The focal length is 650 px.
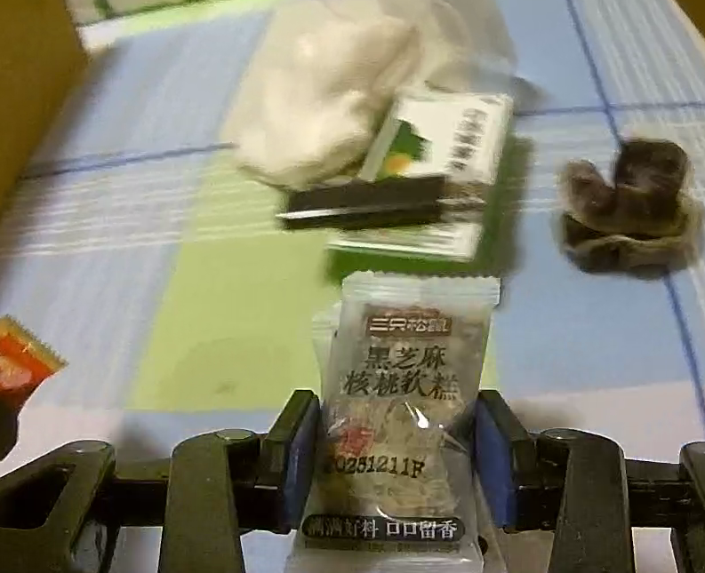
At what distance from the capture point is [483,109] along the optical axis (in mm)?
310

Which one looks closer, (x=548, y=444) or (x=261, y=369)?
(x=548, y=444)

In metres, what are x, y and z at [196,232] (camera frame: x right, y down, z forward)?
(-0.080, -0.027, 0.335)

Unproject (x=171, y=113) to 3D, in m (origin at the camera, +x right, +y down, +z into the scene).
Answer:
(-0.120, -0.112, 0.417)

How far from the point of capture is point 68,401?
27.4cm

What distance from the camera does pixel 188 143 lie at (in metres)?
0.39

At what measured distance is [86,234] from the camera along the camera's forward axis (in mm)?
351

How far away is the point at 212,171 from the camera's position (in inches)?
14.43

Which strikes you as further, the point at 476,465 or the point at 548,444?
the point at 476,465

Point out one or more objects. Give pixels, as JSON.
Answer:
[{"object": "clear snack packet", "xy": [401, 414]}]

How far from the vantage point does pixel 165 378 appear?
0.896ft

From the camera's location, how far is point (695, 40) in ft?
1.22

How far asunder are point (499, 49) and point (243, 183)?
0.16 metres

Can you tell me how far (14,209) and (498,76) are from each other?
1.008 feet

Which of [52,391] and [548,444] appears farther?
[52,391]

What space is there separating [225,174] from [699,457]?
316 mm

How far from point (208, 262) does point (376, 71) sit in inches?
4.91

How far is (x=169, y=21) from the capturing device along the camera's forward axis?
0.52 m
